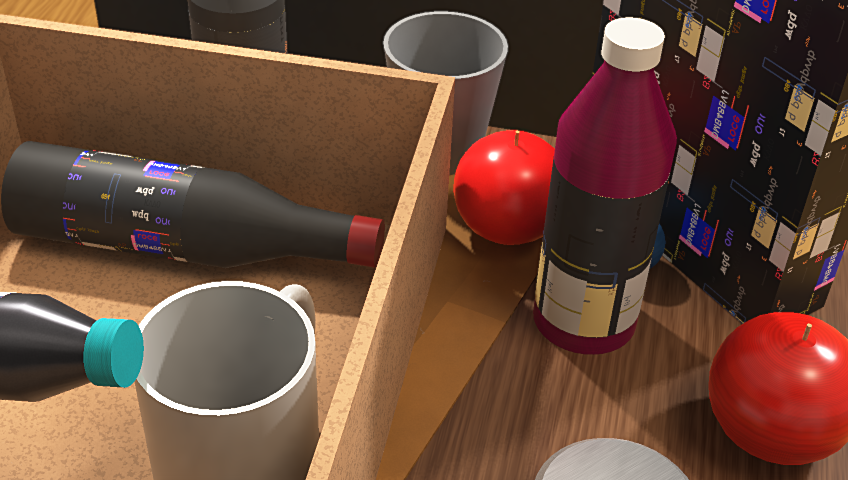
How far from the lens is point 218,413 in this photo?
51.7 centimetres

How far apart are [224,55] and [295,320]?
21.8cm

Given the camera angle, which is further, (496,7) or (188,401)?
(496,7)

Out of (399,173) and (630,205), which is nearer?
(630,205)

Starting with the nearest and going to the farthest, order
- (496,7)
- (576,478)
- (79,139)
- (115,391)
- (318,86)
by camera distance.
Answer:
(576,478) → (115,391) → (318,86) → (79,139) → (496,7)

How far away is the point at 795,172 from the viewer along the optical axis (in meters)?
0.65

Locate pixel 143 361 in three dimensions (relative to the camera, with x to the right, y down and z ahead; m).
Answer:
(-0.133, 0.057, 0.559)

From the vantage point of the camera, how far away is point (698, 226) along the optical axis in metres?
0.73

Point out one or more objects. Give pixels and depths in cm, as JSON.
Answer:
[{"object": "mug", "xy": [230, 370], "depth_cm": 61.7}]

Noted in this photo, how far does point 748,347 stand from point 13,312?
0.37 metres

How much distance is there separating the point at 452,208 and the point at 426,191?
14.7 centimetres

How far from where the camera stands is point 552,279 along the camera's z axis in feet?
2.25

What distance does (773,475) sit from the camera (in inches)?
25.40

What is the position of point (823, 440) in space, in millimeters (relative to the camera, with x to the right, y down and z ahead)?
(206, 103, 609)

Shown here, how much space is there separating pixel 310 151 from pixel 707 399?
288 millimetres

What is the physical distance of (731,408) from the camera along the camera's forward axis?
2.042 ft

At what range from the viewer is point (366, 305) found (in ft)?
1.83

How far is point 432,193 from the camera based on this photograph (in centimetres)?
68.4
